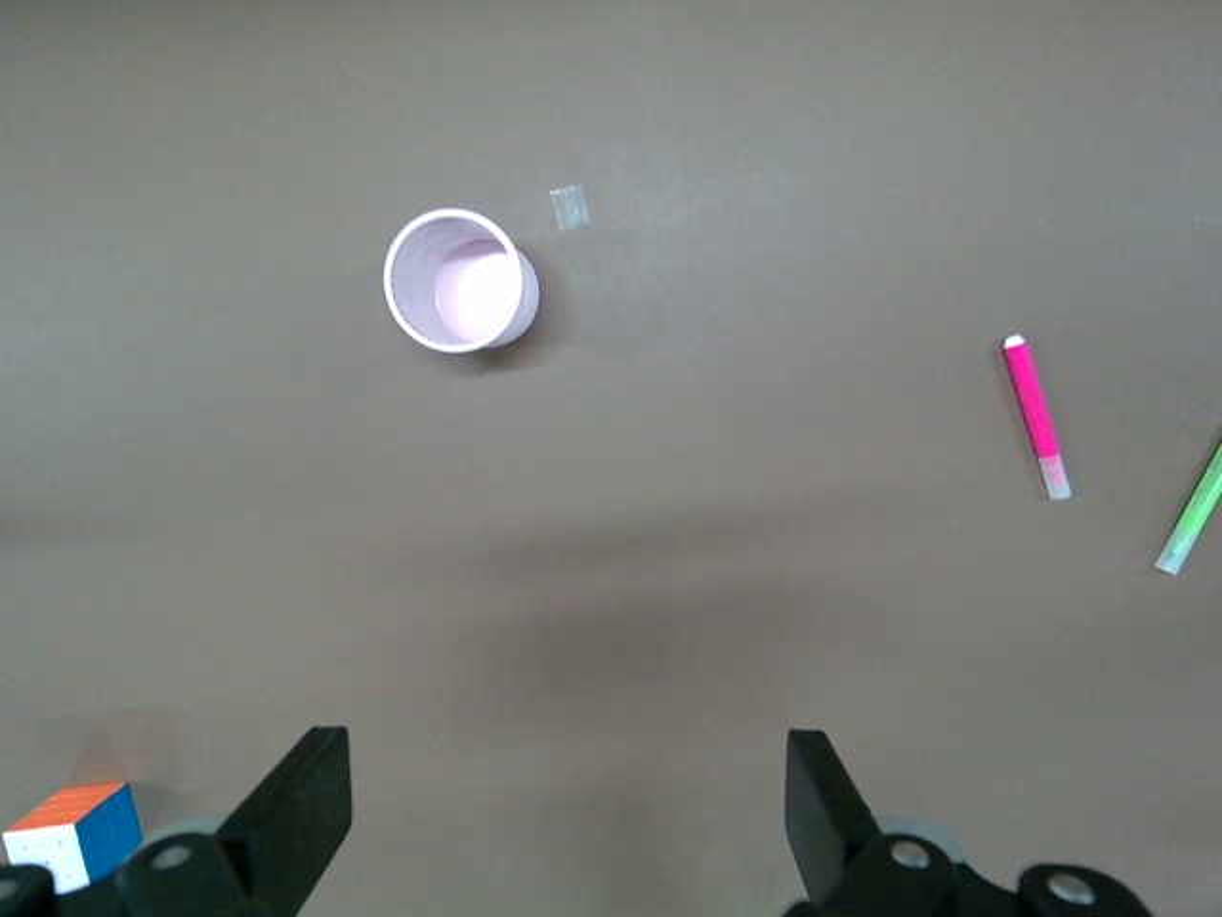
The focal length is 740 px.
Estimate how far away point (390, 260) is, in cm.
47.2
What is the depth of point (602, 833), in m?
0.65
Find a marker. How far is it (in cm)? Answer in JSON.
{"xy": [1020, 362], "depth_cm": 55.2}
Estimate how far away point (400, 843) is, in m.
0.66
